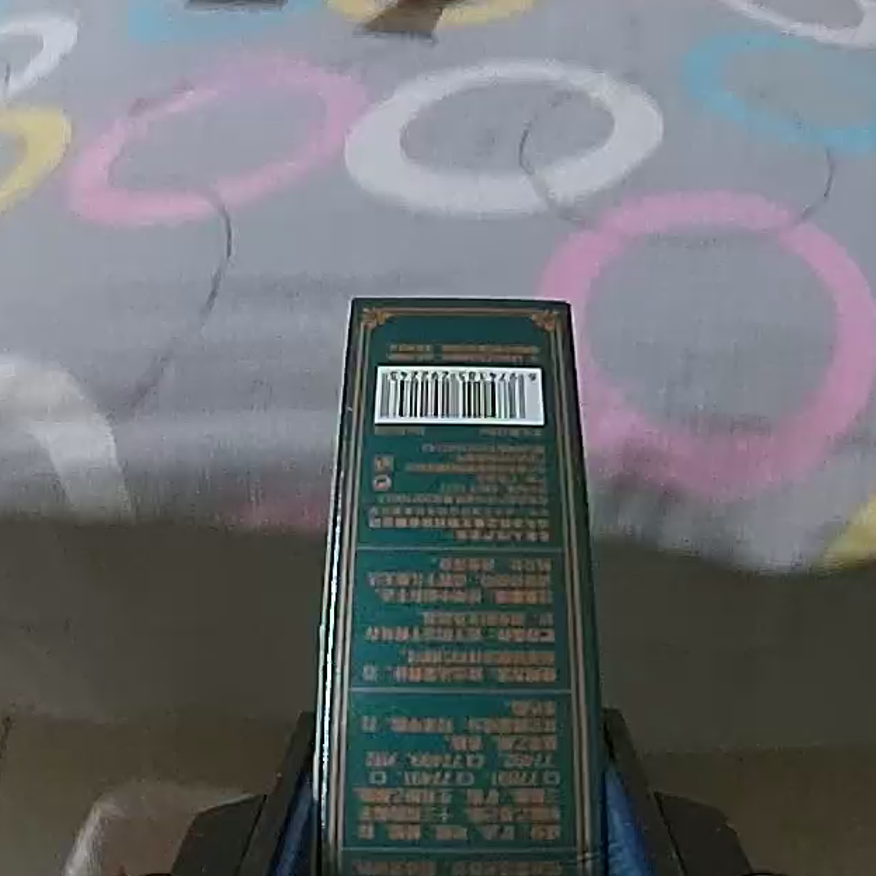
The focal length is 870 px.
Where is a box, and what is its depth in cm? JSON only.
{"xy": [461, 865], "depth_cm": 9.3}
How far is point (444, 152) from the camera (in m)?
0.262
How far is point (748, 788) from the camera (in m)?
0.600
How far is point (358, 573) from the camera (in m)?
0.111
